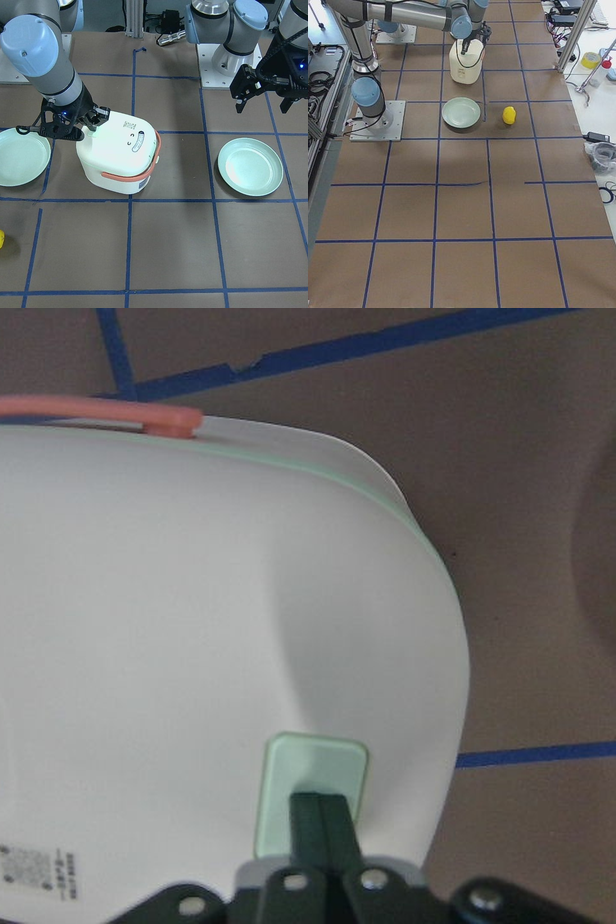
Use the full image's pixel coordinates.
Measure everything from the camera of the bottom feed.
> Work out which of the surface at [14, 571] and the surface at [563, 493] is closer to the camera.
The surface at [14, 571]
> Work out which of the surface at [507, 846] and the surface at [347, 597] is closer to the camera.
The surface at [347, 597]
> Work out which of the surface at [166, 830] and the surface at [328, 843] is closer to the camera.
The surface at [328, 843]
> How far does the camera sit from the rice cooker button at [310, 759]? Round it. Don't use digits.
Fifteen centimetres
